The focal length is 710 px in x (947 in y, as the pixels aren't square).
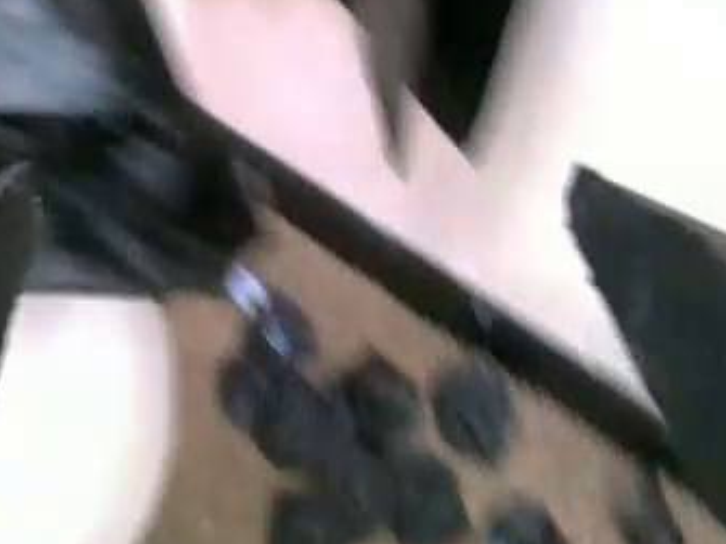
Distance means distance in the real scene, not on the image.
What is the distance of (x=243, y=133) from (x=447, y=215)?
198 mm

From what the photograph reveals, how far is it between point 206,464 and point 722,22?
420 millimetres

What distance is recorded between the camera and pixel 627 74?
417 millimetres

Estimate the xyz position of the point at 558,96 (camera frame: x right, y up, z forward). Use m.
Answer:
(0.114, 0.080, 0.449)

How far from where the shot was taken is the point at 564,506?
0.589 metres

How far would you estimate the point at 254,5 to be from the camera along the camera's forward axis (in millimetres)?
542

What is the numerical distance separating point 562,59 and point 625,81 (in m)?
0.035

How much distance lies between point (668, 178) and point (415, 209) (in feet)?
0.631

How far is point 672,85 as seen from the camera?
0.406 m

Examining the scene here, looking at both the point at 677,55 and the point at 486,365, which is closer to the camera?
the point at 677,55

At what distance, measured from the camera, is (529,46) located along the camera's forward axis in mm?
441

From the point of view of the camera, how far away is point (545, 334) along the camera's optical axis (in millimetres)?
572

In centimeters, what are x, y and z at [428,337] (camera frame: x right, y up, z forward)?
(5.1, -4.1, 63.5)

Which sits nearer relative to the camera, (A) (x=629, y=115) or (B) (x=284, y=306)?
(A) (x=629, y=115)

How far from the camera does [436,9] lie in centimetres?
38.6

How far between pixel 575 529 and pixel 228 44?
39.5 centimetres

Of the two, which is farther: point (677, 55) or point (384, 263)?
point (384, 263)

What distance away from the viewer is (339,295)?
655 millimetres

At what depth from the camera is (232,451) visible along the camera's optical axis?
23.02 inches

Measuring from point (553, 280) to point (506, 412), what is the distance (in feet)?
0.372

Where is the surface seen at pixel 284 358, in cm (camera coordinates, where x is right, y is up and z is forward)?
(-7.1, -5.7, 62.4)
